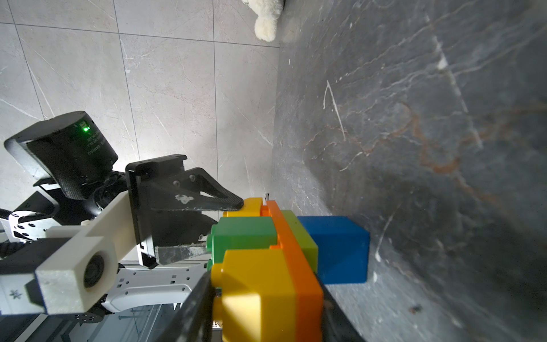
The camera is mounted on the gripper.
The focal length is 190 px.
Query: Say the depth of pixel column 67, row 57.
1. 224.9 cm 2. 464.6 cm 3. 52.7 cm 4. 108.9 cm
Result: 3. 52.7 cm
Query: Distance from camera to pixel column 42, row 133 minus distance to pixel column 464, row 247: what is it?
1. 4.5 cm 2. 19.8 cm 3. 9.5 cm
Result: 3. 9.5 cm
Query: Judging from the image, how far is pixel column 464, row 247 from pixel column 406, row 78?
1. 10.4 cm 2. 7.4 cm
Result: 2. 7.4 cm
